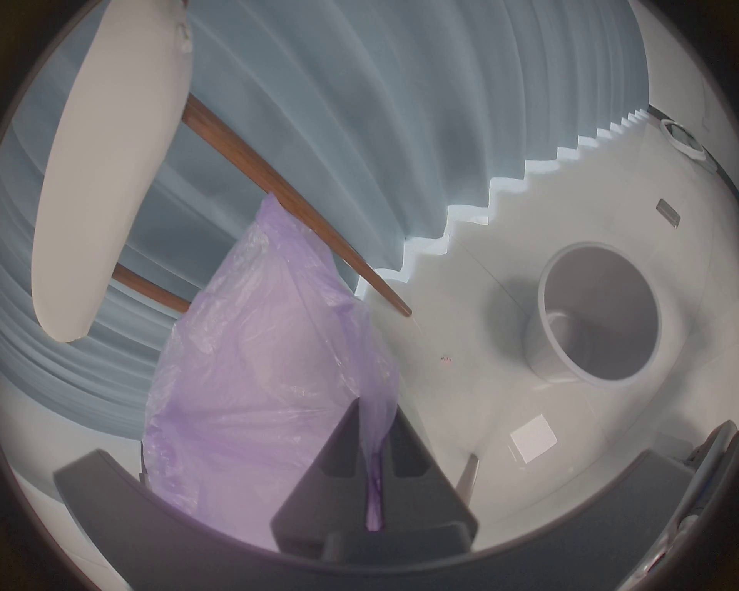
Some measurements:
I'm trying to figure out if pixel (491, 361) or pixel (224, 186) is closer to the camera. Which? Pixel (224, 186).
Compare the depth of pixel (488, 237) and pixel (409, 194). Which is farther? Pixel (488, 237).
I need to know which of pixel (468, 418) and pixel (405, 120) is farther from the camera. Pixel (468, 418).
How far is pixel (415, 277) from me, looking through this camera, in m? 0.645 m.
